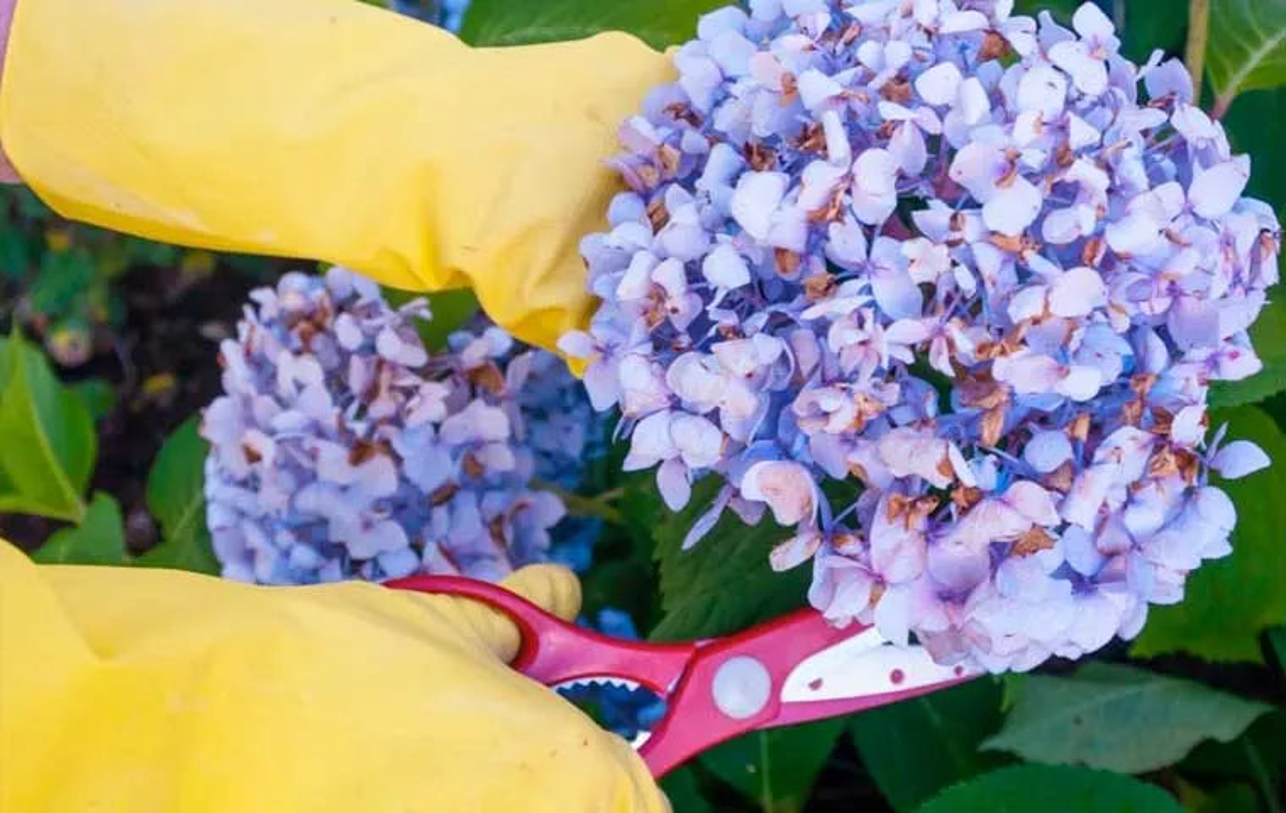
Is the scissor blade at <868, 671> farther from the camera than the green leaf at <1119, 720>?
=> no
camera to the spot at pixel <941, 17> distance pls
=> It's about 567 mm away.
Could you work out the distance between the scissor blade at <868, 671> and the green leaf at <1119, 720>?
=> ~177 mm
distance from the spot at pixel <1017, 204> to the spot at pixel <941, 17>?
=> Estimated: 59 mm.
Give me the depth of the spot at pixel <1017, 204>.
=> I'd estimate 537 mm.
